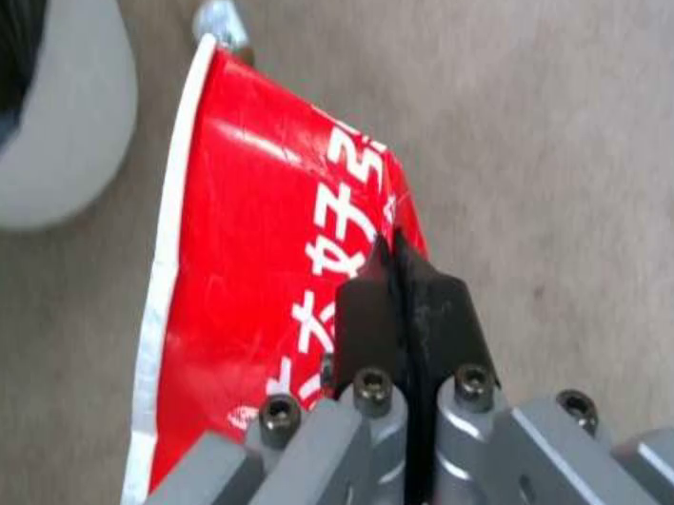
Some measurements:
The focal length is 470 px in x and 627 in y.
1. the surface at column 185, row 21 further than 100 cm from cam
no
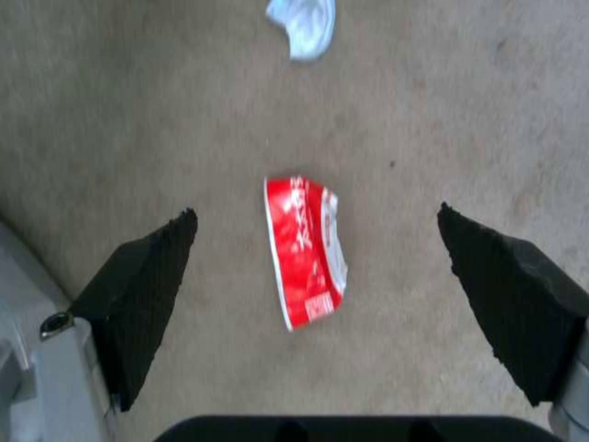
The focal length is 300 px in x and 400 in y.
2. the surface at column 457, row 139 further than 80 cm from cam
no
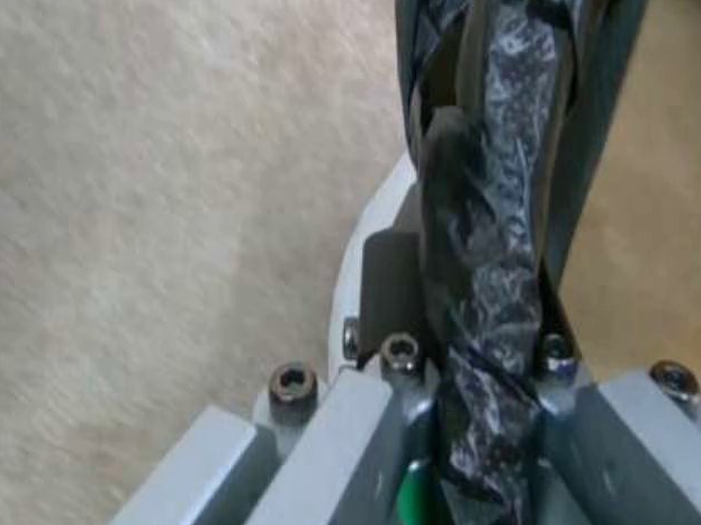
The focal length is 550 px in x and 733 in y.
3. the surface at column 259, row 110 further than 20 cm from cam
yes
